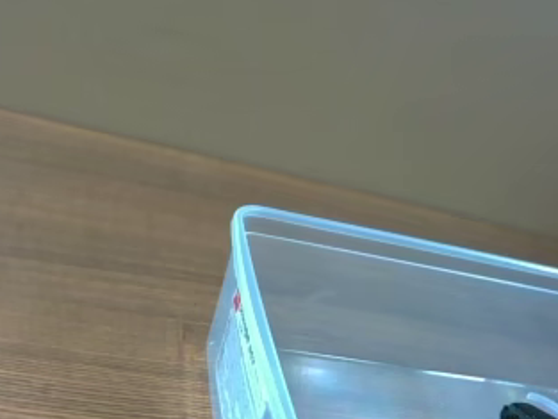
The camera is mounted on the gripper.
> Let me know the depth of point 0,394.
Around 28 centimetres.
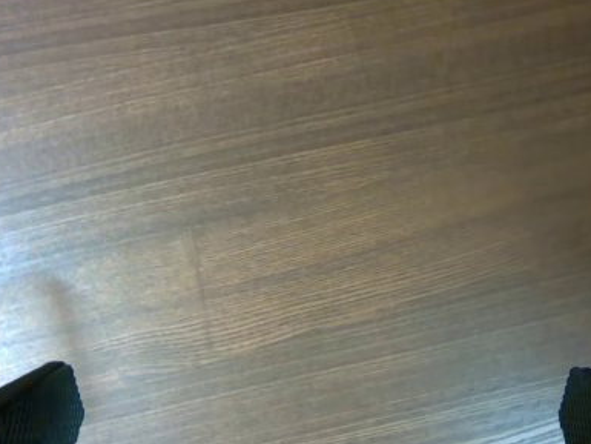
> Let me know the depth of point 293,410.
Around 39 centimetres.
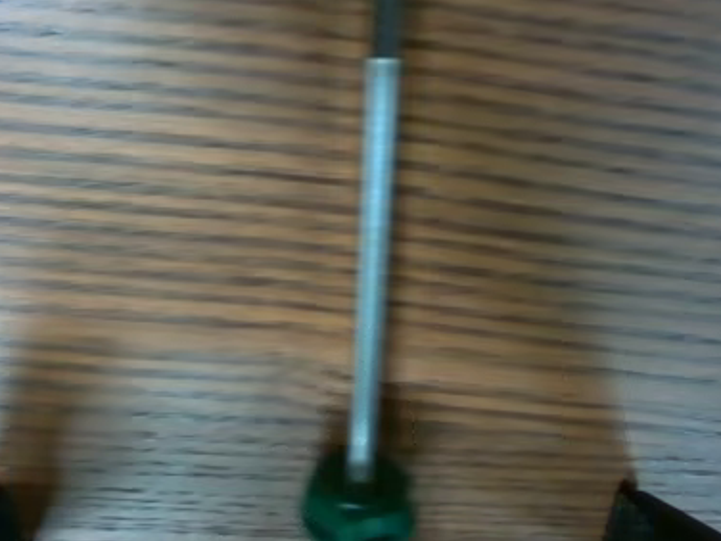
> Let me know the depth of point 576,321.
Around 9 centimetres.
